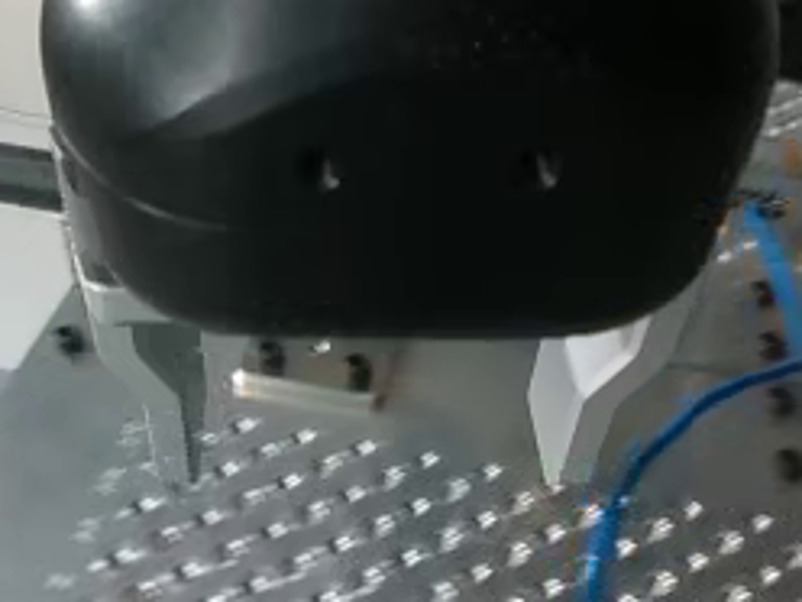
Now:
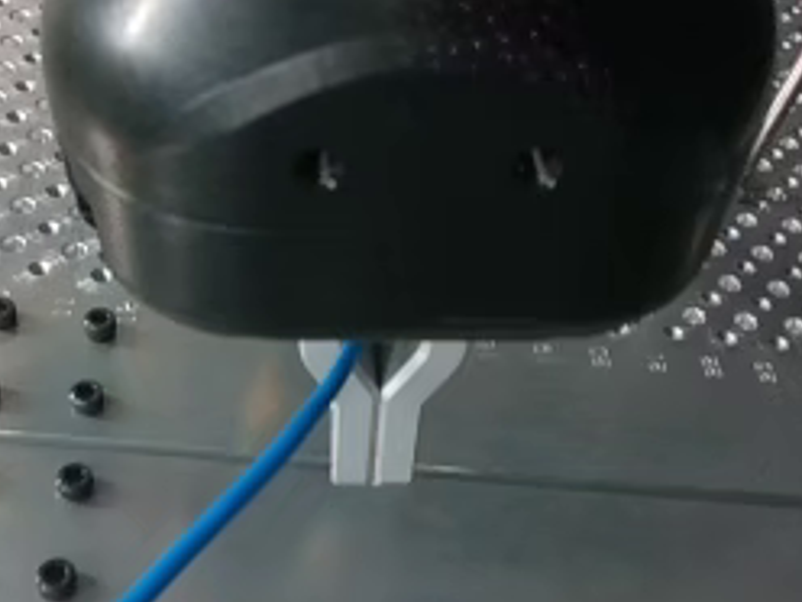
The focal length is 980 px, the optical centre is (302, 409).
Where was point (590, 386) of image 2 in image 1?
out of view
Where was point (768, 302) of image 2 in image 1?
out of view
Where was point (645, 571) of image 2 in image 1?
out of view
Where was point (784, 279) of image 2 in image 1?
out of view
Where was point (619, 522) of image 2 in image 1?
out of view
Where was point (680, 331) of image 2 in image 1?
out of view
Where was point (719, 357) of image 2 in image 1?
out of view
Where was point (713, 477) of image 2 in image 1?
out of view
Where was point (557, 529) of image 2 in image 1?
out of view
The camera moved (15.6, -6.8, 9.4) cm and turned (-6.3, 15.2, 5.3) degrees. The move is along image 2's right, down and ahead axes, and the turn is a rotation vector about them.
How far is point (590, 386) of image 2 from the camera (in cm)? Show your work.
Same point in image 1: out of view, so can't triangulate
Depth by eye ≈ 32.5 cm
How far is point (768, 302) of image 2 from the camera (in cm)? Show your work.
Same point in image 1: out of view, so can't triangulate
Depth by eye ≈ 36.8 cm
